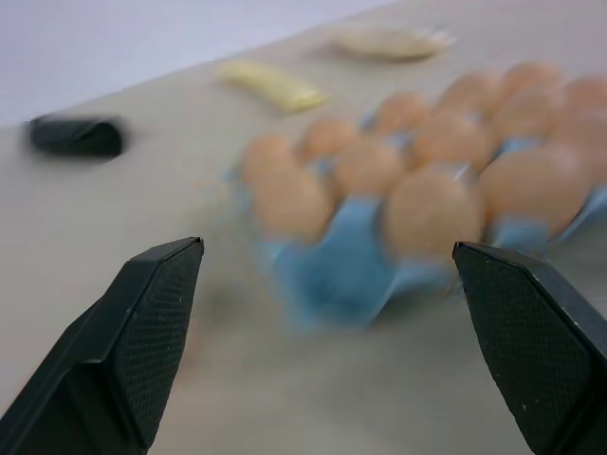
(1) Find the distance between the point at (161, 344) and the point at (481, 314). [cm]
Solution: 7.0cm
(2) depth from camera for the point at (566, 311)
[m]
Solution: 0.063m
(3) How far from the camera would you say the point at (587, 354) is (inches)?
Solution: 2.3in
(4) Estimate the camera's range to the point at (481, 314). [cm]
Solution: 8.6cm
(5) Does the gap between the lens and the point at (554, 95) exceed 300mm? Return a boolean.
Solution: False
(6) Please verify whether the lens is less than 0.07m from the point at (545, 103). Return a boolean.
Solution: False
